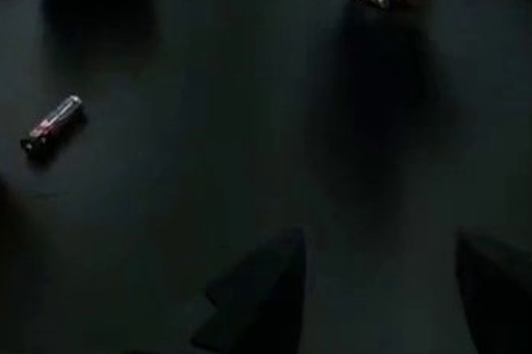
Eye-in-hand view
> Do I correct left or right to get aligned with the single battery at (53, 122)?
The single battery at (53, 122)? left.
> In the approach direction, what's the distance between the fingertips and the single battery at (53, 122)?
Something like 16.2 centimetres.
